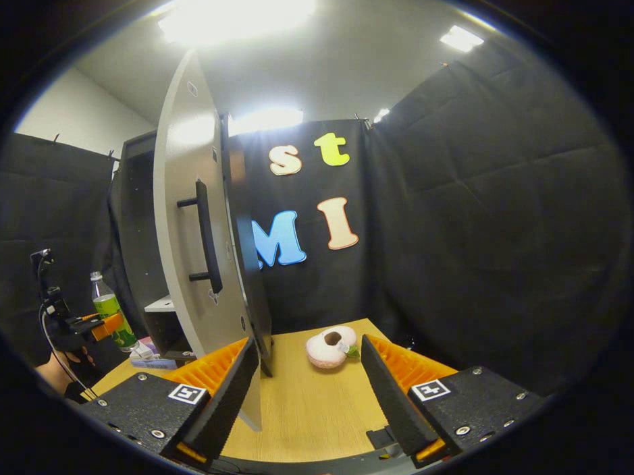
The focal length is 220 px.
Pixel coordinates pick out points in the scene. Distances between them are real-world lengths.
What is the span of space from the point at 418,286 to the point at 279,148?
1055mm

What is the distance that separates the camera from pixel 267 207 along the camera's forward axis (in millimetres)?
1030

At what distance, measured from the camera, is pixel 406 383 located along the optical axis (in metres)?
0.08

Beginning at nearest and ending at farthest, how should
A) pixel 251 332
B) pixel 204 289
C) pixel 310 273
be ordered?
1. pixel 204 289
2. pixel 251 332
3. pixel 310 273

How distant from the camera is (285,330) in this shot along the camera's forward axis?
965 millimetres

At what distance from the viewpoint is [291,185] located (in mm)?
1064

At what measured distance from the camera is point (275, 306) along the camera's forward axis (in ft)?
3.18

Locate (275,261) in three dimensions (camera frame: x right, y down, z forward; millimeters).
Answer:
(-193, 128, 994)

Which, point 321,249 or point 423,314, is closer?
point 423,314

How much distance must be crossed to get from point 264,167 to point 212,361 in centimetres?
111.2

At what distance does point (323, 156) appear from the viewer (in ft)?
3.65

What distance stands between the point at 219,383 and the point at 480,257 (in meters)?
0.78

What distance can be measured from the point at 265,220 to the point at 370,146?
72.9 centimetres

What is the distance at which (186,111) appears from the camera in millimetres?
221

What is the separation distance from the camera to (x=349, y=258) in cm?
102.4

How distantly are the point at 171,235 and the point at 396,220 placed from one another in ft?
3.01

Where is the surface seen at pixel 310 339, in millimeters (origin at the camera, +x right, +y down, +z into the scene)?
(-20, 399, 666)

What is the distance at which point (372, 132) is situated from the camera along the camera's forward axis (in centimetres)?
105.1

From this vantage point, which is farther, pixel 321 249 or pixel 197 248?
pixel 321 249

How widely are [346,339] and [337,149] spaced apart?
1067 mm

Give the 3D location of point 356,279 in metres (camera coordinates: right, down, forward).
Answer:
(0.195, 0.231, 1.016)

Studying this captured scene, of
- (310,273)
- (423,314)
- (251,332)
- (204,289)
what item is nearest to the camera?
(204,289)

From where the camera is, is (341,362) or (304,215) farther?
(304,215)
